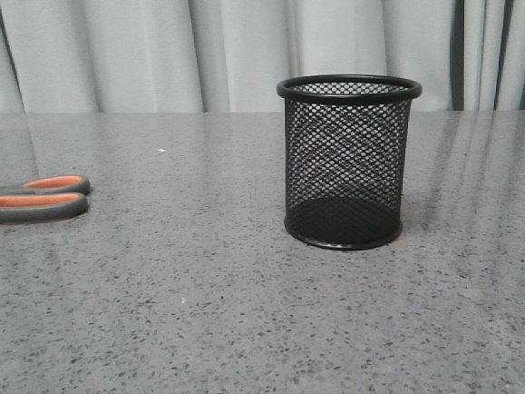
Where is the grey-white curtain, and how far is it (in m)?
(57, 56), 0.638 m
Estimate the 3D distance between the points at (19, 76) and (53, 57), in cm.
6.3
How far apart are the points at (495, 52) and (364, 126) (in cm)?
52.0
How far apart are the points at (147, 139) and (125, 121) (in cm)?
4.3
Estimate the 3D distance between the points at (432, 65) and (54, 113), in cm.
57.6
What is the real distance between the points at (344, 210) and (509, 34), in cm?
56.0
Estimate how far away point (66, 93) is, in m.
0.659
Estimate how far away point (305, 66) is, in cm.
67.0
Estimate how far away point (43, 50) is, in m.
0.636
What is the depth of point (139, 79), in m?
0.694
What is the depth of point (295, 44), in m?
0.695
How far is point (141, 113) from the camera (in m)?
0.708
